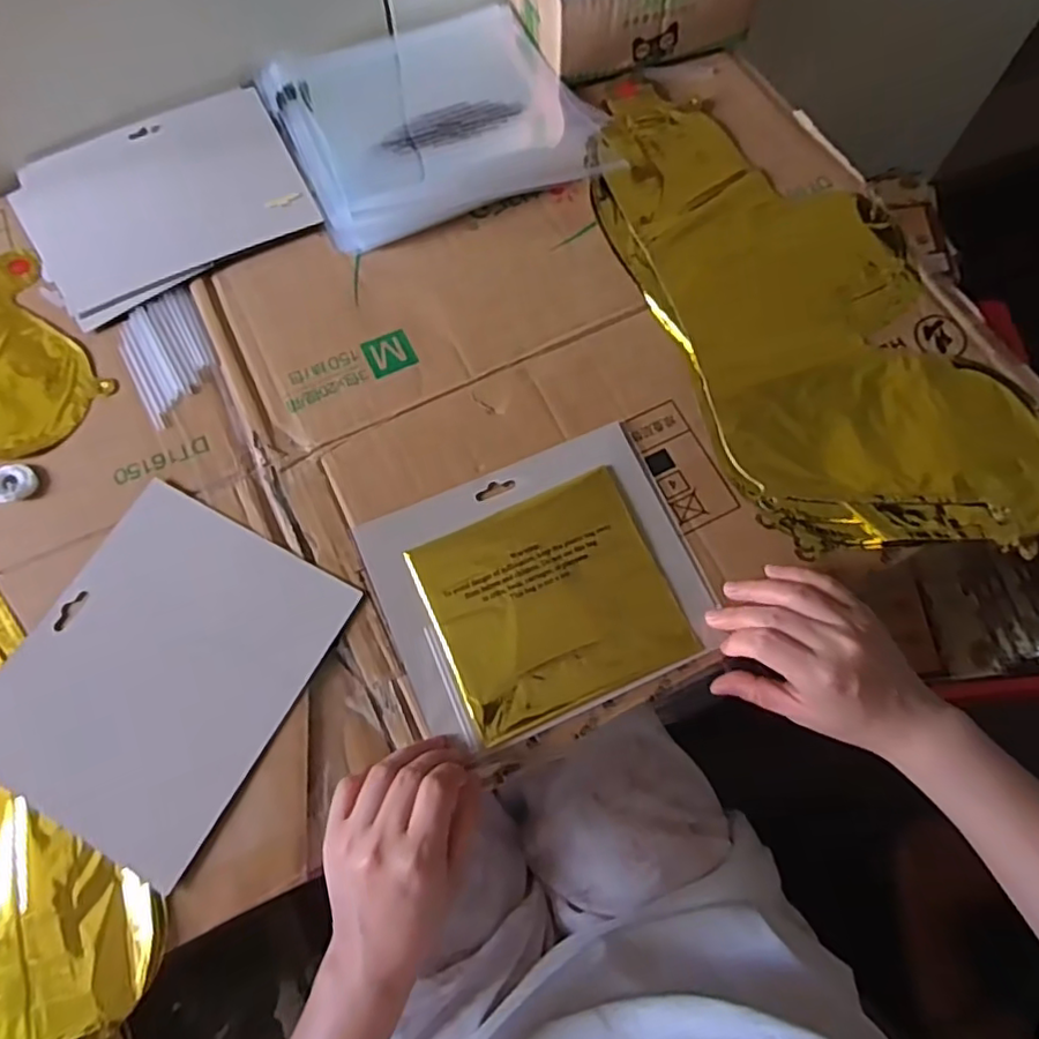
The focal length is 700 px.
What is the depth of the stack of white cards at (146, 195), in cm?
54.5
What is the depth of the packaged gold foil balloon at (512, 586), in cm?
45.2
